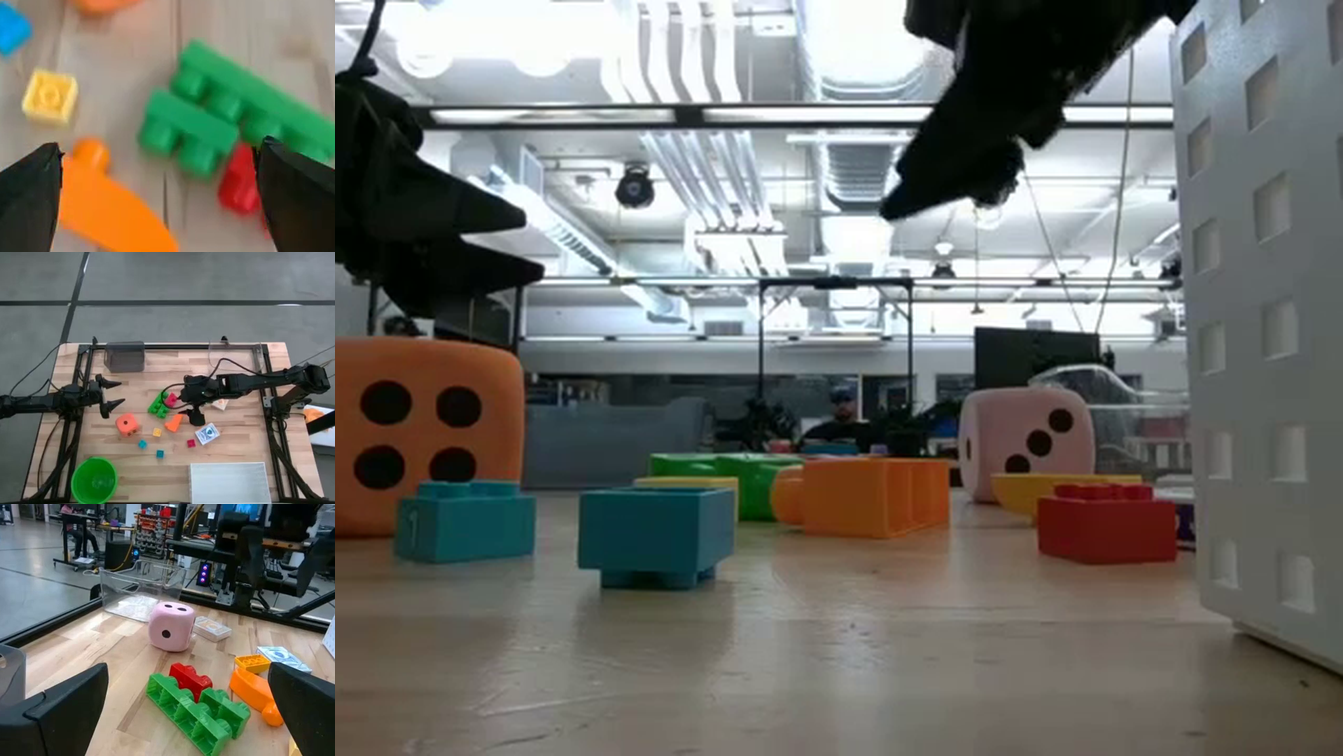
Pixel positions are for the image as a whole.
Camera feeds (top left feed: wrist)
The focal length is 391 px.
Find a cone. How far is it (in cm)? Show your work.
Location: (112, 214)
Edge pixels: (84, 238), (139, 196)
Size in pixels = sqrt((139 - 84)^2 + (238 - 196)^2) = 69 px
True size: about 4.0 cm
Distance = focal length * true size / size in pixels = 391 * 4.0 / 69 = 22.7 cm
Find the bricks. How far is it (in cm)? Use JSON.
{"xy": [239, 112], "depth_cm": 27.2}
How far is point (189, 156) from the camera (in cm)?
26.0
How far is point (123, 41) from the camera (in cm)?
32.6
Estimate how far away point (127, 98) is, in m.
0.303
